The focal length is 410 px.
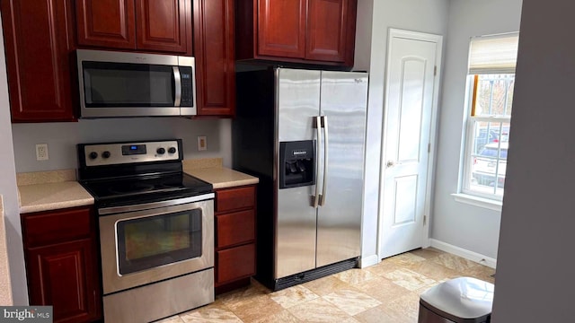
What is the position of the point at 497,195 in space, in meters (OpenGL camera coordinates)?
(1.88, -0.30, -3.67)

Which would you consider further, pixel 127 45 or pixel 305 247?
pixel 305 247

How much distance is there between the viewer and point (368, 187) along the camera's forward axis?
355cm

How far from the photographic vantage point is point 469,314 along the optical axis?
6.08 feet

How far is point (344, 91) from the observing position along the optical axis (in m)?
3.19

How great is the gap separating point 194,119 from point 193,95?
346mm

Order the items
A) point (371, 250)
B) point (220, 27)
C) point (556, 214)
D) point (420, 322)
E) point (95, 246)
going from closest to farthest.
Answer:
1. point (556, 214)
2. point (420, 322)
3. point (95, 246)
4. point (220, 27)
5. point (371, 250)

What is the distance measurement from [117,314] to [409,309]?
198 centimetres

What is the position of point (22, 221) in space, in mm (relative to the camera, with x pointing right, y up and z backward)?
(-1409, -318, -2182)

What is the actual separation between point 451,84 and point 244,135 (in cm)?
204

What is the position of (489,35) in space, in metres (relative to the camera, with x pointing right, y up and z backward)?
(1.74, 1.09, -3.52)

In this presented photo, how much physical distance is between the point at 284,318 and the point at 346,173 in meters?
1.24

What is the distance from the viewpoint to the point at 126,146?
2.93 meters

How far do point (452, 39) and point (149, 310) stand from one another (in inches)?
135

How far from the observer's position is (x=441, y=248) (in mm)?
4098

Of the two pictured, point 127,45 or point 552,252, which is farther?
point 127,45

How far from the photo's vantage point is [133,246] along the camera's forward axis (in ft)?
8.31

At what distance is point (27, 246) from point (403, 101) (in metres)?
2.99

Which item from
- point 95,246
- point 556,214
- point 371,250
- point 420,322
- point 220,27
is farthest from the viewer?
point 371,250

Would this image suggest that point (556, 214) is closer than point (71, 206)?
Yes

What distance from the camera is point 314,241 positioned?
3.26 meters

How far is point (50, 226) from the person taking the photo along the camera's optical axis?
7.43ft

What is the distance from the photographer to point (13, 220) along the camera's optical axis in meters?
2.02
